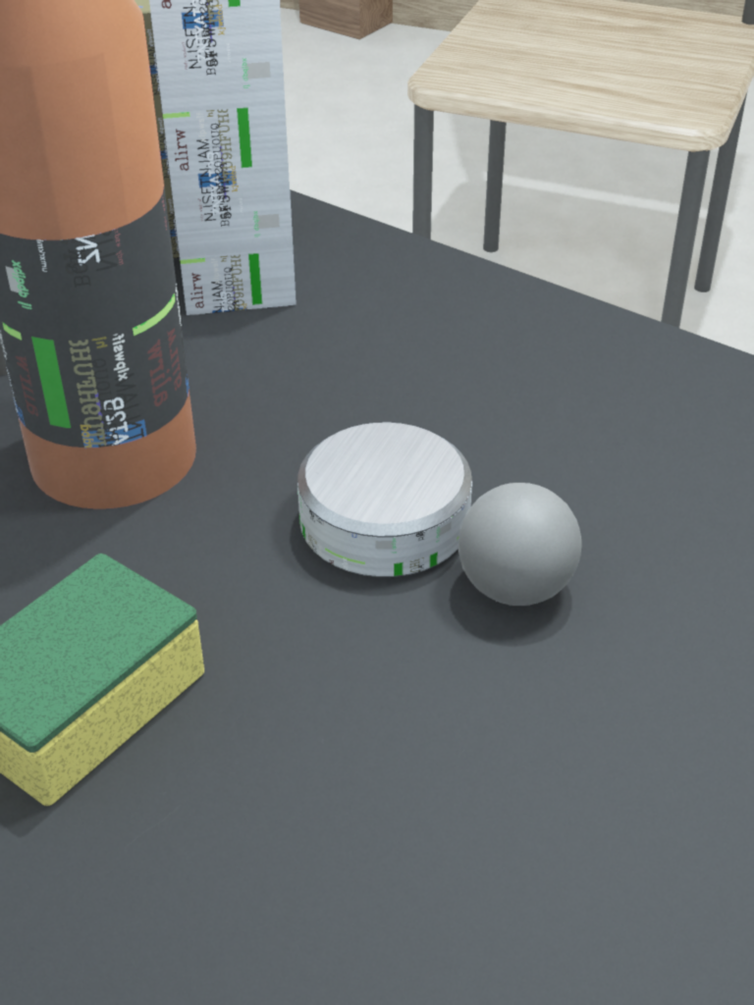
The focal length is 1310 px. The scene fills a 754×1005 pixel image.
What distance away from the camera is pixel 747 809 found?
526mm

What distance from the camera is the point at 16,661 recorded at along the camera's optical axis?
53.4cm

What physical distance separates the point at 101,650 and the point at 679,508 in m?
0.30

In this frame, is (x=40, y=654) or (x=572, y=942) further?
(x=40, y=654)

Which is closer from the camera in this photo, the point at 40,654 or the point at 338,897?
the point at 338,897

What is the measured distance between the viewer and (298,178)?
8.395ft

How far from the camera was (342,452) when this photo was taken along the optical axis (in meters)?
0.65

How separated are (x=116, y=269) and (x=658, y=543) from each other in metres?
0.29

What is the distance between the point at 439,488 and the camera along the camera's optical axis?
62.4 centimetres

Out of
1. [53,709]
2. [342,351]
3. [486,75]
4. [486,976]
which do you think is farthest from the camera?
[486,75]

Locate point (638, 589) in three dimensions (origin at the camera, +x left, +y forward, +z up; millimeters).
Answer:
(-125, 622, -41)

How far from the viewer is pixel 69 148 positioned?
1.775ft

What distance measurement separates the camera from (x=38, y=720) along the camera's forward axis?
20.10 inches

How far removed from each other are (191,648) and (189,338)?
0.28 meters

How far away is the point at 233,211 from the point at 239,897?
417 millimetres

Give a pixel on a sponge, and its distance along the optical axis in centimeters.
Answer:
(88, 672), 52.9 centimeters

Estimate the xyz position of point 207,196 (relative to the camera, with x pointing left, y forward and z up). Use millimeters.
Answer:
(98, 754, 177)

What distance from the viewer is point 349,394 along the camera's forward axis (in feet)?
2.43
